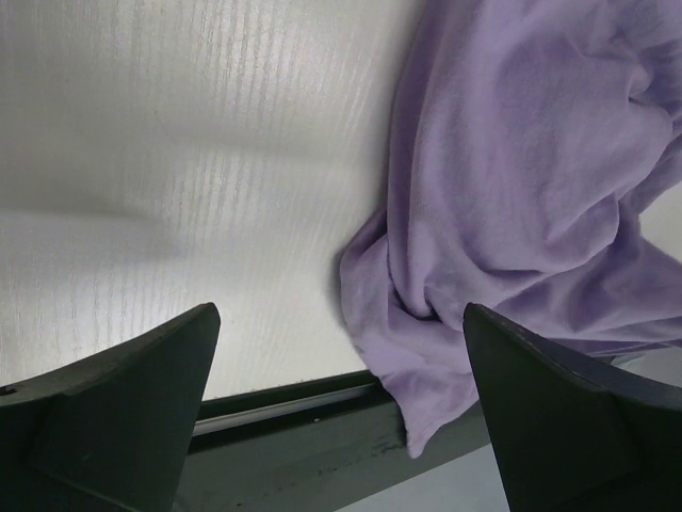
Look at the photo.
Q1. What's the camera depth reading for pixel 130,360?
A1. I'd say 9.2 cm.

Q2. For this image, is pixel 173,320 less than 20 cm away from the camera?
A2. Yes.

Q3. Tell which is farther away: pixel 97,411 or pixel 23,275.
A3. Pixel 23,275 is further.

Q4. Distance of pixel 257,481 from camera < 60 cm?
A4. Yes.

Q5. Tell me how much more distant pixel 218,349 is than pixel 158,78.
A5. That's about 7.3 cm.

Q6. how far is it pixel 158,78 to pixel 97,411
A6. It's about 9.6 cm.

